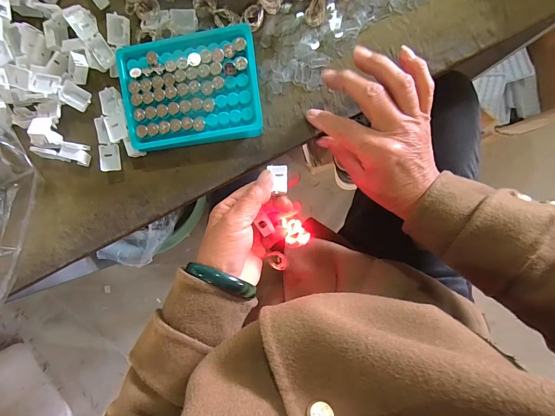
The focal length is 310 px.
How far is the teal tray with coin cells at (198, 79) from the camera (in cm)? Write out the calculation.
Endpoints: (122, 98), (258, 78)
Real span ≈ 13.3 cm
Span in pixels = sqrt((258 - 122)^2 + (98 - 78)^2) = 137 px
Distance from the camera = focal length * real span / span in pixels = 310 * 13.3 / 137 = 30.1 cm
